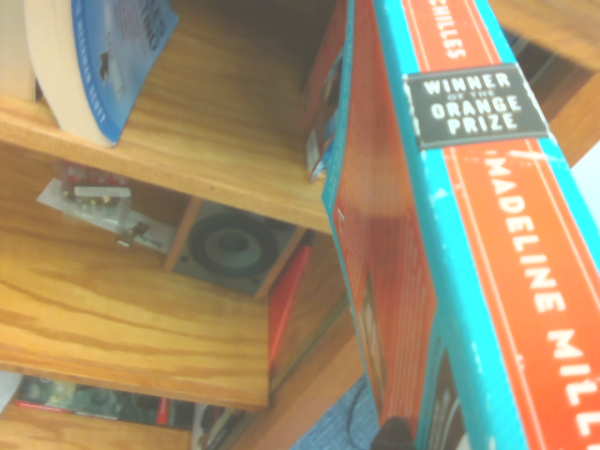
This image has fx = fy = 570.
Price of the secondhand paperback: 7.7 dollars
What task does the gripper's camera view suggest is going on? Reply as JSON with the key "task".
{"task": "handling a book at a bookshelf"}

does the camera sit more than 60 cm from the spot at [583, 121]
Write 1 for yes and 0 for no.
0

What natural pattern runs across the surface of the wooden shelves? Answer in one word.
Grain

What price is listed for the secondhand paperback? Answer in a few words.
7.7 dollars

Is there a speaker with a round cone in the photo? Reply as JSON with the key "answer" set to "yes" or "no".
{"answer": "yes"}

